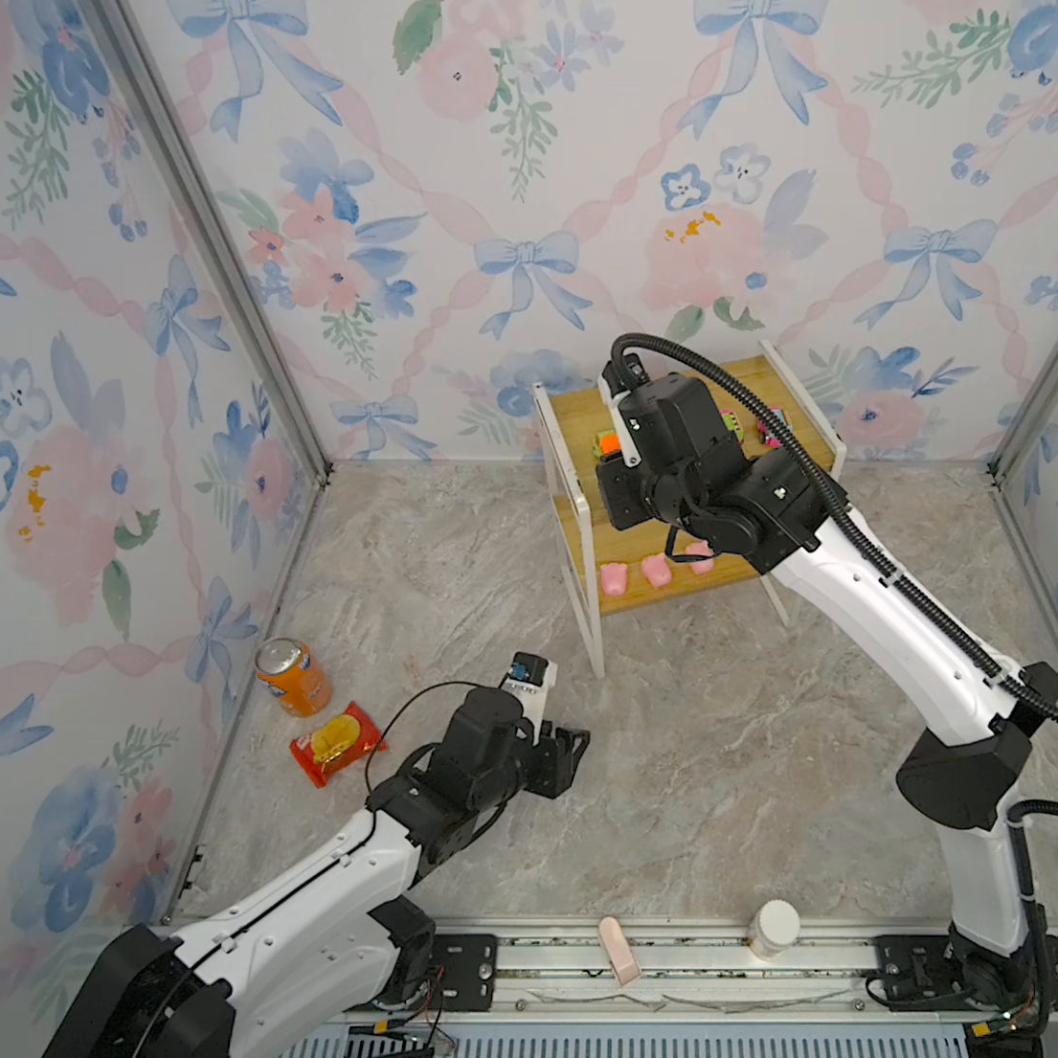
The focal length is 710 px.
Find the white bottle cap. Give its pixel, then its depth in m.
(776, 926), 0.717 m
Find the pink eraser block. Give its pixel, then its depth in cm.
(615, 935), 75.4 cm
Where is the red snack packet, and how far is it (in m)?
(343, 743), 0.881 m
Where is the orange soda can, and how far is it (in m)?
(292, 671), 0.867 m
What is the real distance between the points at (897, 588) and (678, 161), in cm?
64.4
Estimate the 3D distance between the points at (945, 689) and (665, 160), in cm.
71.2
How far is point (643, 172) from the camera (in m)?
0.890
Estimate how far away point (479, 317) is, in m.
1.043
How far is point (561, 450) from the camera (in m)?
0.743
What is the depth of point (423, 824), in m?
0.600
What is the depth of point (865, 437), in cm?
120.8
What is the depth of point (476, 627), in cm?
102.5
